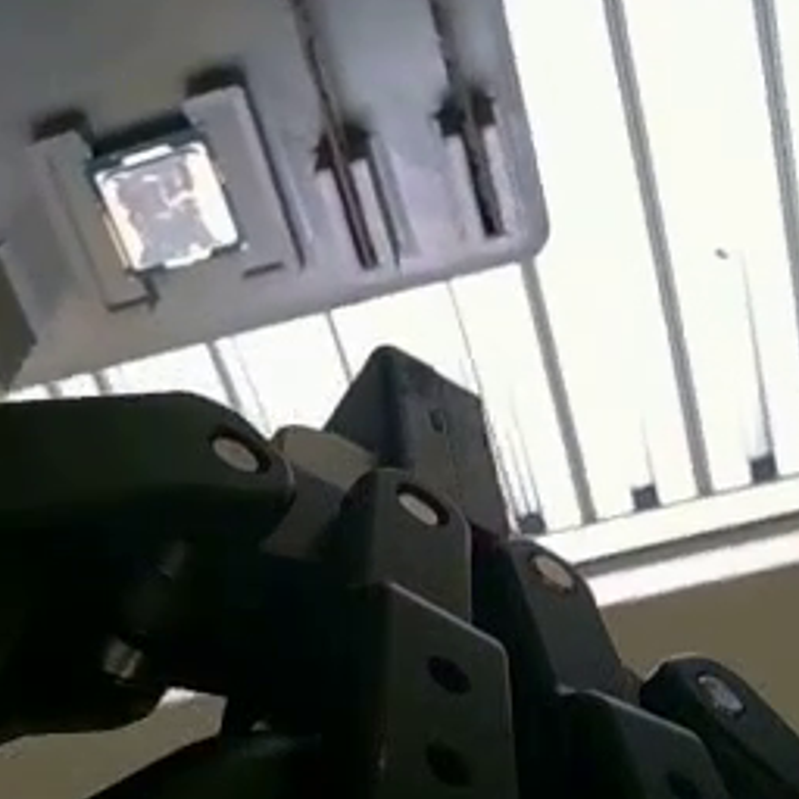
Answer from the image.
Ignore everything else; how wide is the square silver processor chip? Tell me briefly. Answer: Around 3 centimeters across.
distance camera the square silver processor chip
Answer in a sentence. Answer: Its depth is about 35 centimeters.
